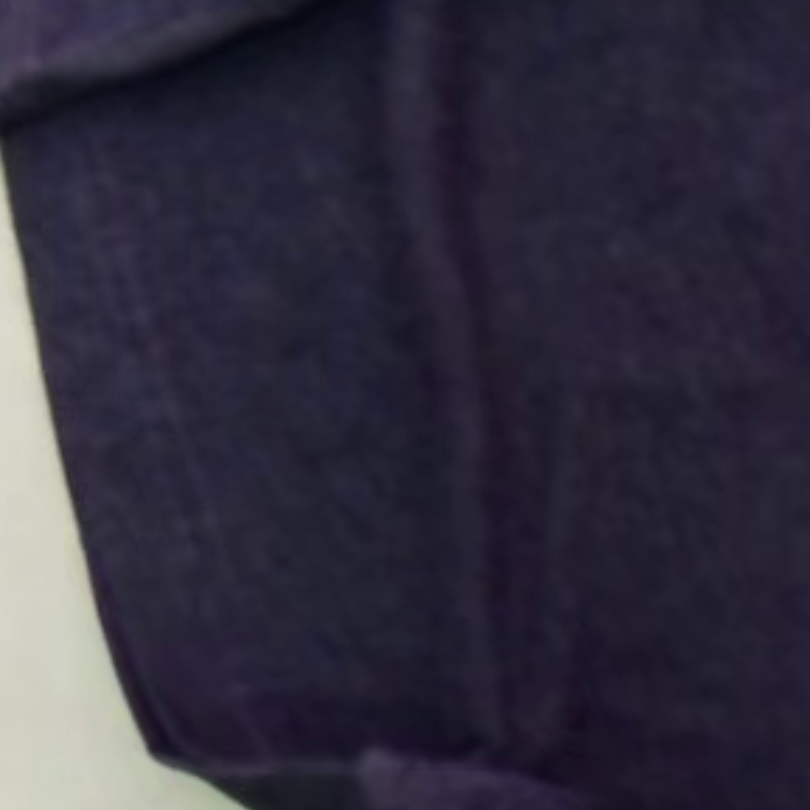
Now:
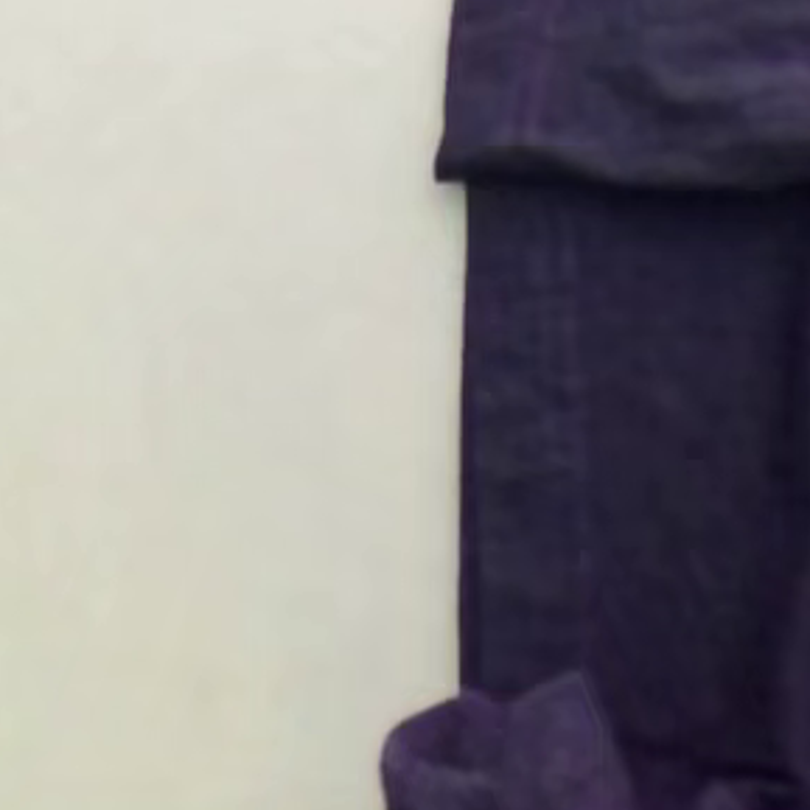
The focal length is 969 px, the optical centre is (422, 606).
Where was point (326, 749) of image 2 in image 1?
[34, 790]
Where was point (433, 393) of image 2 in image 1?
[18, 377]
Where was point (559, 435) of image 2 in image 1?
[145, 379]
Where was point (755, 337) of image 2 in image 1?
[336, 185]
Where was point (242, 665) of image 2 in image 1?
out of view
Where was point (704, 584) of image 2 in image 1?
[355, 502]
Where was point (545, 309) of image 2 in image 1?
[98, 243]
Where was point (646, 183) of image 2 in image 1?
[159, 60]
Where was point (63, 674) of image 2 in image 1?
out of view
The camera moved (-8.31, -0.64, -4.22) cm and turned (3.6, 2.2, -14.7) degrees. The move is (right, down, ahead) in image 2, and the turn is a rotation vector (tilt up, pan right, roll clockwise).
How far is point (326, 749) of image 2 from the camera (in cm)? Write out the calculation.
Match in image 1: (34, 790)
Lens distortion: too large to triangulate
Estimated depth ≈ 24.6 cm
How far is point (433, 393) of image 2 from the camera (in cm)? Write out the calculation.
Match in image 1: (18, 377)
Lens distortion: too large to triangulate
Estimated depth ≈ 23.4 cm
